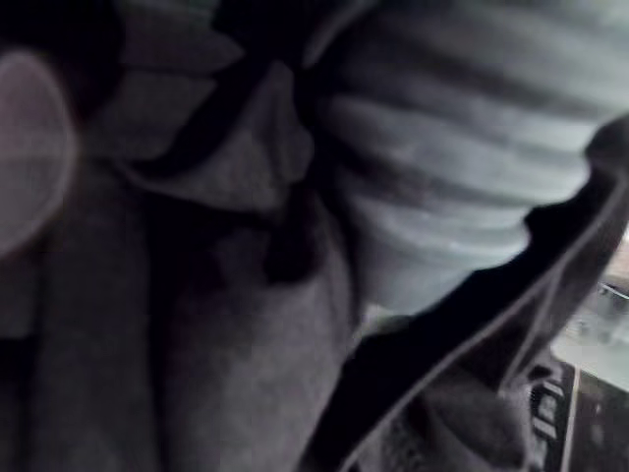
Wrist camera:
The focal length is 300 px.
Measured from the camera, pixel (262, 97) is 6cm away.
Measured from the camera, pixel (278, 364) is 6cm away.
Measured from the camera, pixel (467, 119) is 5cm away.
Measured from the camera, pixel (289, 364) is 6cm away.
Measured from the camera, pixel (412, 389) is 7cm away.
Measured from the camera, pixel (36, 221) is 9cm away.
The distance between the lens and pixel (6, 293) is 9cm.
